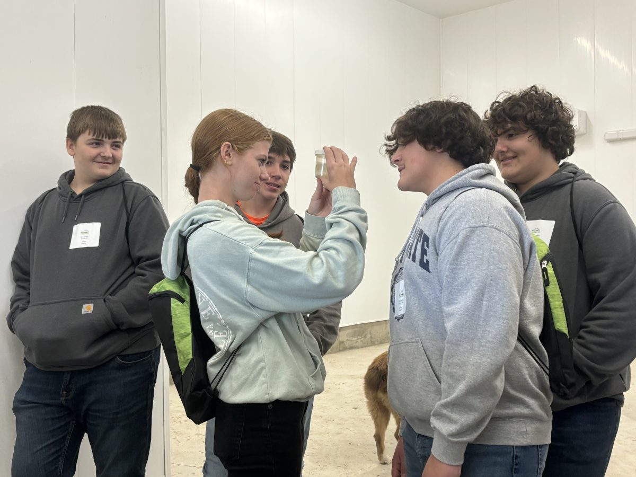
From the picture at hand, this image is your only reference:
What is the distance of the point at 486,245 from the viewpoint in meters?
1.15

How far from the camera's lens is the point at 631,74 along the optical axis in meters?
6.69

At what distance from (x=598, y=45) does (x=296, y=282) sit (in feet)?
23.0

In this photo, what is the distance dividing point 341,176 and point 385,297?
5913mm

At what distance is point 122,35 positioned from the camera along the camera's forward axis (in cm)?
265

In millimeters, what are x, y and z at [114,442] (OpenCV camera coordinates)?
(-706, 710, 2000)

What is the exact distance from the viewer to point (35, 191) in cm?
236

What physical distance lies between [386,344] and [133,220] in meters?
5.43

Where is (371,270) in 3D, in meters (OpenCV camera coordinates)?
(0.66, 0.40, 7.15)

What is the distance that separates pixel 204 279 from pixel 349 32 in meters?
6.15

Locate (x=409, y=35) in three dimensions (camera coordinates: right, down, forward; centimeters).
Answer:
(124, -274, 778)

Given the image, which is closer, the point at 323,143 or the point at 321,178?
the point at 321,178

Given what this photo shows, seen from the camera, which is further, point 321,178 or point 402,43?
point 402,43

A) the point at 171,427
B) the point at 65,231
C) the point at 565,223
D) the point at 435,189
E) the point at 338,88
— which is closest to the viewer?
the point at 435,189

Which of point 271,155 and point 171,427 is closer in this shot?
point 271,155

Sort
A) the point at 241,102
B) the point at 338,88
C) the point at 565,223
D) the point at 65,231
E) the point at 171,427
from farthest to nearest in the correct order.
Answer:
1. the point at 338,88
2. the point at 241,102
3. the point at 171,427
4. the point at 65,231
5. the point at 565,223

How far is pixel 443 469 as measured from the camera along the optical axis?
1155 millimetres

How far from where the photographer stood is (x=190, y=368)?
134cm

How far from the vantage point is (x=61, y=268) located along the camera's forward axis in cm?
203

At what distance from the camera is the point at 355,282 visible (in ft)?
4.40

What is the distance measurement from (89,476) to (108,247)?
1100mm

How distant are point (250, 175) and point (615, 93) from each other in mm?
6659

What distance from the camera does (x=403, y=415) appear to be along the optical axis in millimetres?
1376
